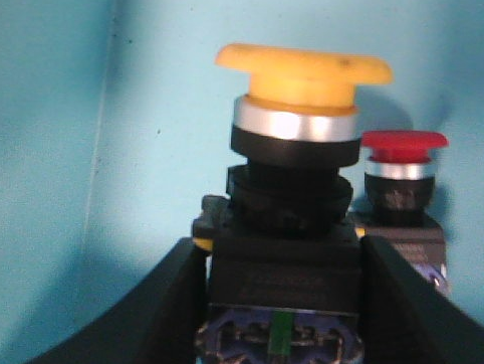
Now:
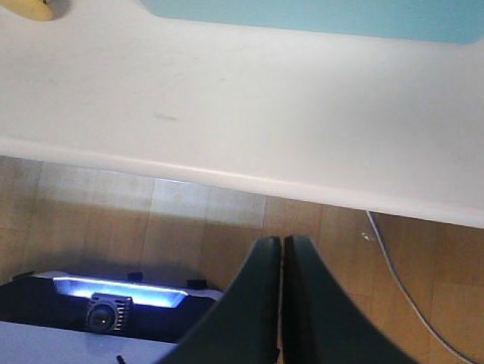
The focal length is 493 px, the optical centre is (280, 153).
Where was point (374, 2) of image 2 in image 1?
out of view
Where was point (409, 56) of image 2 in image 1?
out of view
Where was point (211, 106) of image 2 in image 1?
out of view
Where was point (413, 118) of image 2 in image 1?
out of view
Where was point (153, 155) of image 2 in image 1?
out of view
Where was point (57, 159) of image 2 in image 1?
out of view
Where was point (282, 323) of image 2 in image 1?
on the gripper
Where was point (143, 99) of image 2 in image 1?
out of view
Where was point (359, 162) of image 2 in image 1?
out of view
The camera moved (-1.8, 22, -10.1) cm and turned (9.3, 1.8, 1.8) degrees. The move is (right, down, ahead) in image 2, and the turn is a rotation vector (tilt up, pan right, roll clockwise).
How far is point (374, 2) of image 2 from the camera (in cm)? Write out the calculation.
In image 1: out of view, so can't triangulate
Estimated depth ≈ 27.1 cm
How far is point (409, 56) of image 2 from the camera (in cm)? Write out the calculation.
In image 1: out of view, so can't triangulate
Estimated depth ≈ 33.4 cm
